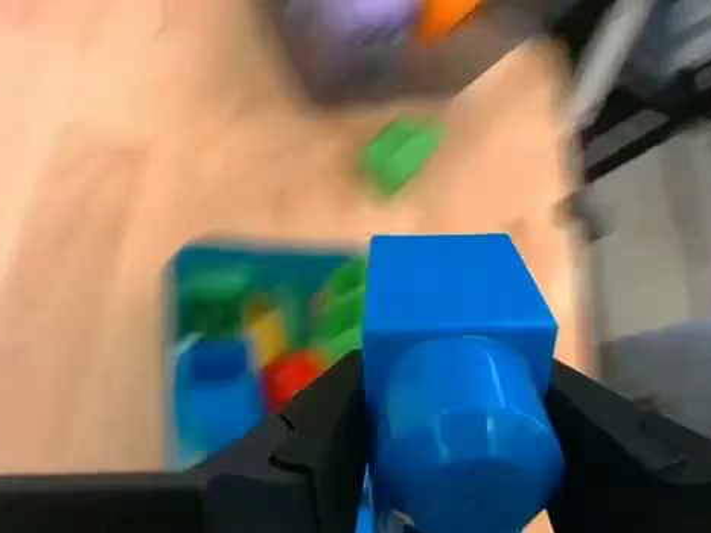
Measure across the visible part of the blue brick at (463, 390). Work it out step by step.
Real size ≈ 3.2 cm
Endpoints: (365, 395), (549, 386)
Apparent size = √((549 − 365)² + (395 − 386)²) = 184 px
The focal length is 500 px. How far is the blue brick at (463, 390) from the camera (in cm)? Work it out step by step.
Distance from the camera = focal length × real size / apparent size = 500 × 3.2 / 184 = 8.7 cm
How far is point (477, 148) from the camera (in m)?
0.46
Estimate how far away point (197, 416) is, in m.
0.21
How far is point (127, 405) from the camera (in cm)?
25.5
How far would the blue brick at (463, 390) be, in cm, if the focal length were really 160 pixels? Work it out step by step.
Distance from the camera = focal length × real size / apparent size = 160 × 3.2 / 184 = 2.8 cm
